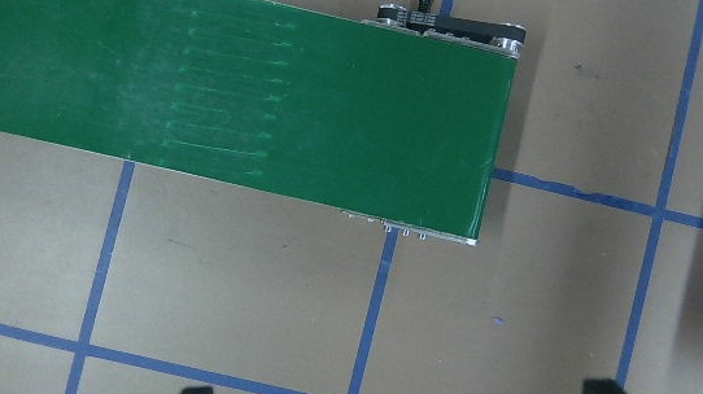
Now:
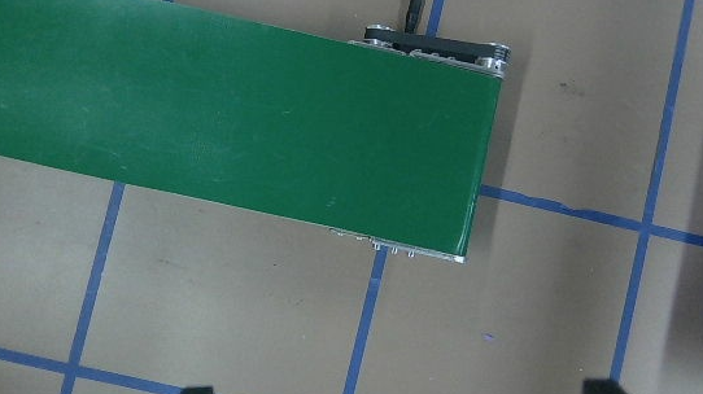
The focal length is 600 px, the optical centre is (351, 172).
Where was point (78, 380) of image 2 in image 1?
[88, 359]
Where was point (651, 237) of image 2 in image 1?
[665, 222]
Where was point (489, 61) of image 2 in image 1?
[504, 41]
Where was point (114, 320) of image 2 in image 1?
[124, 300]
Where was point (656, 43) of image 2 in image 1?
[674, 25]
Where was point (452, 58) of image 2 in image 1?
[466, 39]
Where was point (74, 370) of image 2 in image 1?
[84, 348]
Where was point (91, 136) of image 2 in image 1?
[101, 115]
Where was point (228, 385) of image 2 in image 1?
[238, 366]
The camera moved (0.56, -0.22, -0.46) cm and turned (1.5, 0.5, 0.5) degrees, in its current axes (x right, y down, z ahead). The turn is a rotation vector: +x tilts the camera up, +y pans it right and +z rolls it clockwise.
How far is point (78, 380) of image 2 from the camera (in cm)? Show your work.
Match in image 1: (88, 359)
Lens distortion: small
With the camera's turn undone = (88, 359) rotated by (-1.5, -0.5, -0.5) degrees = (81, 379)
Parallax in x = 81 - 78 = 3 px, too small to triangulate
Estimated depth ≈ 52.8 cm
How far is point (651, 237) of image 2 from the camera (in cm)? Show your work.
Match in image 1: (665, 222)
Lens distortion: small
With the camera's turn undone = (665, 222) rotated by (-1.5, -0.5, -0.5) degrees = (660, 235)
Parallax in x = 660 - 651 = 9 px, too small to triangulate
Estimated depth ≈ 56.3 cm
